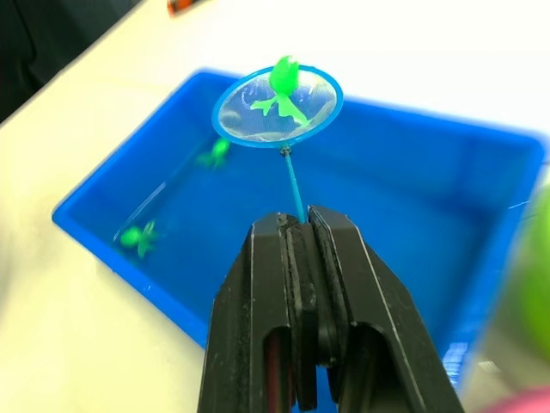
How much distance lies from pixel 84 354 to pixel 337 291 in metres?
0.289

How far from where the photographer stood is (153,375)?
9.54 inches

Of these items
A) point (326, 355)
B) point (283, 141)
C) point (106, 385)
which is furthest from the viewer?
point (106, 385)

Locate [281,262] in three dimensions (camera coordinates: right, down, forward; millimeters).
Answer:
(1, 11, 65)

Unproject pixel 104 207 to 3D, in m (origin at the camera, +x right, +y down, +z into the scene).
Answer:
(-0.149, 0.003, 0.291)

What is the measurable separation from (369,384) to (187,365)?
21.3 cm

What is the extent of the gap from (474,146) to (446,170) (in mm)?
25

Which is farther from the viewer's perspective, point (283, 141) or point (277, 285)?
point (283, 141)

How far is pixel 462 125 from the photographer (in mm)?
200

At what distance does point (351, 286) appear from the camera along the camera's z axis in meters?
0.060

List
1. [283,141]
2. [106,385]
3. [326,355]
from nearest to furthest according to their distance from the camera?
[326,355]
[283,141]
[106,385]

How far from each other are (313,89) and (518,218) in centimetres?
12.6

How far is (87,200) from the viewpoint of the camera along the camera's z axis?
0.278m

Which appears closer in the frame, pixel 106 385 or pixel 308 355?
pixel 308 355

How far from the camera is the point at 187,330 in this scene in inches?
7.06

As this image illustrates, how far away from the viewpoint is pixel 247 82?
20.8 cm

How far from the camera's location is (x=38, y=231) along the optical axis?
38.6 cm

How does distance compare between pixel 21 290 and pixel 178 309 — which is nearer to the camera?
pixel 178 309

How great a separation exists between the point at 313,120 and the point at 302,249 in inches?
4.78

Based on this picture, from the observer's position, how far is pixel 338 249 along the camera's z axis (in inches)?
2.66

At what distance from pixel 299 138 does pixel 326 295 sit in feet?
0.405

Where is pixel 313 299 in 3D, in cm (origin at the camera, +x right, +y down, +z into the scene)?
(0.7, 1.8, 6.2)

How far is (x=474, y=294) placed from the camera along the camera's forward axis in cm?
15.4
